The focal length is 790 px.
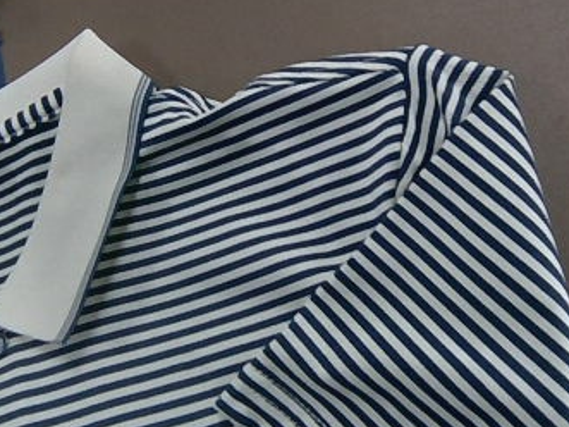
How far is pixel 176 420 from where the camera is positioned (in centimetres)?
29.8

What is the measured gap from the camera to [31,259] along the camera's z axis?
330 millimetres

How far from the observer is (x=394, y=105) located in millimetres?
286

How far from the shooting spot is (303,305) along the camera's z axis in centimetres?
28.9

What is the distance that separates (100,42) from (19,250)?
9.4 centimetres

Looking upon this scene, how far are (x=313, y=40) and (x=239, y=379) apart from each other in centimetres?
13.7

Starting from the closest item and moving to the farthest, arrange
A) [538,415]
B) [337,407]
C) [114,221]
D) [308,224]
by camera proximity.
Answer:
[538,415] < [337,407] < [308,224] < [114,221]

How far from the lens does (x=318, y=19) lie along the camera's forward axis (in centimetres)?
32.2

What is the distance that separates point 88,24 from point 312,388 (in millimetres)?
196

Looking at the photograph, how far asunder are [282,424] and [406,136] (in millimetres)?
109

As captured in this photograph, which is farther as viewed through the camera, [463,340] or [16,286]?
[16,286]

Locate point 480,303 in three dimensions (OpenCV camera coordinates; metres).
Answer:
(0.063, 0.029, 0.256)

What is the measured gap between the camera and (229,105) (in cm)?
30.4

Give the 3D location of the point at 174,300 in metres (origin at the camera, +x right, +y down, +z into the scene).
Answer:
(-0.042, 0.033, 0.310)

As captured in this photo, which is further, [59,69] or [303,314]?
[59,69]

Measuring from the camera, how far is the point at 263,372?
28.2 cm

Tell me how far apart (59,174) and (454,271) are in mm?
169

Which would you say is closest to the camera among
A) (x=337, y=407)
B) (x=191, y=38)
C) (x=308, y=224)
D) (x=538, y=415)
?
(x=538, y=415)

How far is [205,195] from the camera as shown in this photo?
0.32 metres

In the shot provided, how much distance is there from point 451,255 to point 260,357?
0.249 feet

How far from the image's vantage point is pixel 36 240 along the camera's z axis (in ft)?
1.09

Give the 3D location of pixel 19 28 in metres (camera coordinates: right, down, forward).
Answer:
(-0.124, -0.087, 0.375)

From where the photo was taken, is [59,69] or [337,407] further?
[59,69]
